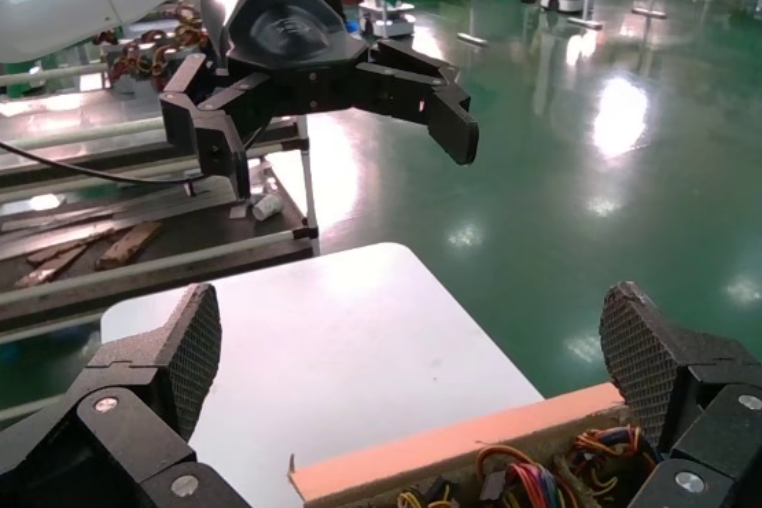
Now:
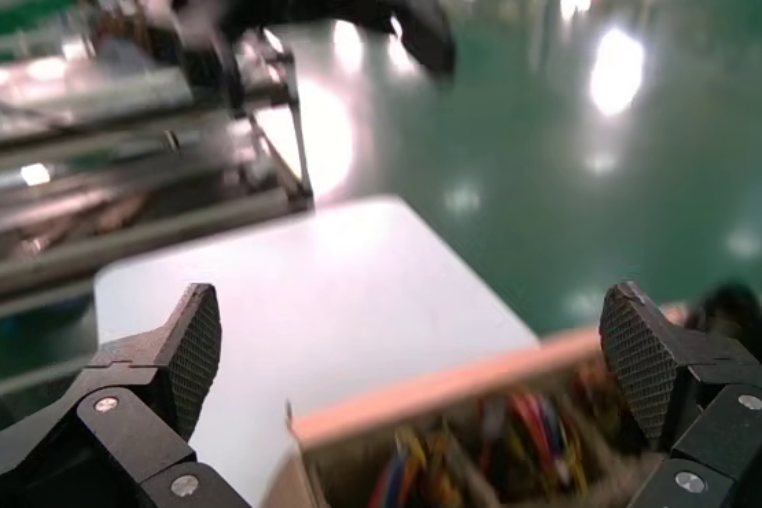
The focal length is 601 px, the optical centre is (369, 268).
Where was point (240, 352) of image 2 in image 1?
[243, 393]
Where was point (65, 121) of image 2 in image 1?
[80, 156]
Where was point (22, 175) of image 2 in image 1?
[32, 202]
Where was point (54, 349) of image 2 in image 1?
[54, 379]
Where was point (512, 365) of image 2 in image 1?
[513, 422]
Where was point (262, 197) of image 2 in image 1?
[269, 235]
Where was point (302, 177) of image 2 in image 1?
[308, 216]
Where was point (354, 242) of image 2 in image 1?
[359, 286]
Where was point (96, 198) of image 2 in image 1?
[105, 230]
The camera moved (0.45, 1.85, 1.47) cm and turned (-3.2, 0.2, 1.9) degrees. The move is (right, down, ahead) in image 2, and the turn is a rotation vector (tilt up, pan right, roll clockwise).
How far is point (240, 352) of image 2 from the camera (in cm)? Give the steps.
Same point in image 1: (243, 393)
Lens distortion: small
Without the rotation = (243, 393) rotated by (3.2, -0.2, -1.9) degrees = (246, 363)
Shift in y = 363 - 352 = 11 px
Pixels from centre = 363 - 268 = 95 px
Depth = (focal length · move down - pixels from centre · move ahead) / shift = (601 · 1.85 - 95 · 1.47) / 11 = (1111.85 - 139.65) / 11 = 972.2 / 11 = 88.4 cm
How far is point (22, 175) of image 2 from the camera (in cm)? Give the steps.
Same point in image 1: (32, 202)
Lens distortion: small
Without the rotation = (32, 202) rotated by (3.2, -0.2, -1.9) degrees = (24, 179)
Shift in y = 179 - 175 = 4 px, too small to triangulate
Depth by eye ≈ 225.9 cm
